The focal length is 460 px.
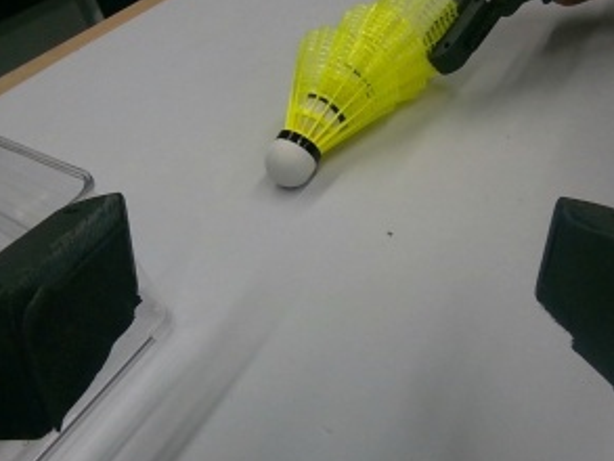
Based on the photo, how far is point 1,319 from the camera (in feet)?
0.20

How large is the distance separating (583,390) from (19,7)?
1929 millimetres

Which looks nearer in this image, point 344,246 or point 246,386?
point 246,386

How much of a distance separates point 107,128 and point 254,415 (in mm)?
250

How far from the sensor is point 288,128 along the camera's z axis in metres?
0.24

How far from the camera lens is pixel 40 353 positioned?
6.6 cm

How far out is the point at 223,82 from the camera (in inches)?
13.78

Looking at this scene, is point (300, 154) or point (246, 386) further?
point (300, 154)

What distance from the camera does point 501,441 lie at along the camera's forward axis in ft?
0.47

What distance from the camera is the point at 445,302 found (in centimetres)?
18.4

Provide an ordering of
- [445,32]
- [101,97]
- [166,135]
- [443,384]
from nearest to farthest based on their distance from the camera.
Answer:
[443,384] → [445,32] → [166,135] → [101,97]

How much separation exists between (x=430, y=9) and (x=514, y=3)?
0.04 meters

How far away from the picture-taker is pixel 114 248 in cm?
8.5

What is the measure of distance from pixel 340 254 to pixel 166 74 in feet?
0.84

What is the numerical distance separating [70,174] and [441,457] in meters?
0.15

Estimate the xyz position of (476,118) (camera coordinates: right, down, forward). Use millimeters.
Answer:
(100, -66, 268)

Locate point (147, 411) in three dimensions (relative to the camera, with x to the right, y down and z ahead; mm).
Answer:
(-61, 69, 171)

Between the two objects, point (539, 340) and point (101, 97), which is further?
point (101, 97)

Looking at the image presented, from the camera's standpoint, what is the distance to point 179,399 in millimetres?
173

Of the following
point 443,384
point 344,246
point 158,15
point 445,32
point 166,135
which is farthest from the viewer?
point 158,15

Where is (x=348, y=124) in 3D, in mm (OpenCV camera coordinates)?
(23, -57, 247)

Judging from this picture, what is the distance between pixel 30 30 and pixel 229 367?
1.84 metres

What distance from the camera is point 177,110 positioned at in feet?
1.09
